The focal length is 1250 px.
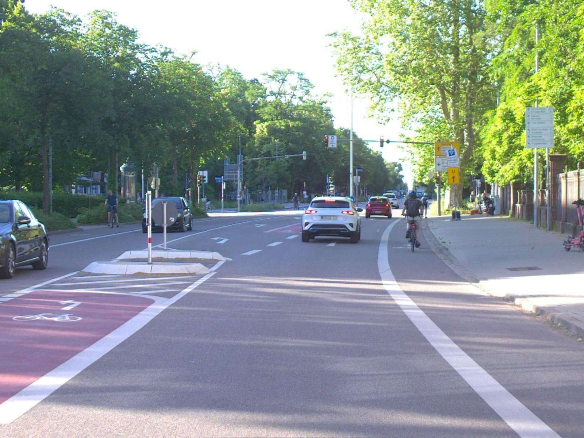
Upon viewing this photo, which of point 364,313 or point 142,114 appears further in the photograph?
point 142,114

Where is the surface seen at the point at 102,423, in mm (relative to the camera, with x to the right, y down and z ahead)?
(-1230, 1323, 8119)

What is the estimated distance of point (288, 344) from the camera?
12534mm

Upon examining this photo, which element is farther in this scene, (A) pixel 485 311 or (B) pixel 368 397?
(A) pixel 485 311

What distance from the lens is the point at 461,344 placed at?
12613mm

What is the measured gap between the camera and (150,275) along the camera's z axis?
22.4 metres

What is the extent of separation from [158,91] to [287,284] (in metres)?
47.9

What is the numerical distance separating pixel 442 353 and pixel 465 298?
651 centimetres

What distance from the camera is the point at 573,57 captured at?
3192 cm

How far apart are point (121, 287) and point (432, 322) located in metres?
6.37

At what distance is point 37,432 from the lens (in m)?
7.83

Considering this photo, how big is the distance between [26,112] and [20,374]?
37665 mm

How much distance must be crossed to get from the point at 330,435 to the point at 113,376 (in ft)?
9.18

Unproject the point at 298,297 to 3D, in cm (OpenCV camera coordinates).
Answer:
(9, 112, 1797)

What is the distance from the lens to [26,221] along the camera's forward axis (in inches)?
922

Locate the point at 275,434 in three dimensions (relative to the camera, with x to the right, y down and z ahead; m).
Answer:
(-0.11, 1.35, 7.88)

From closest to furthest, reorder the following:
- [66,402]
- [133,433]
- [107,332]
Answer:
[133,433], [66,402], [107,332]

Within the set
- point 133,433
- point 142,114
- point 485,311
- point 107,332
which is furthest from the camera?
point 142,114

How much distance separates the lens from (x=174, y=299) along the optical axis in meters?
17.5

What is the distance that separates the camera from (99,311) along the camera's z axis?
15573 mm

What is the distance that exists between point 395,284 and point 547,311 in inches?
189

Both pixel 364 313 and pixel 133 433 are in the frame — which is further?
pixel 364 313

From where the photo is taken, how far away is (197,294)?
18401 mm
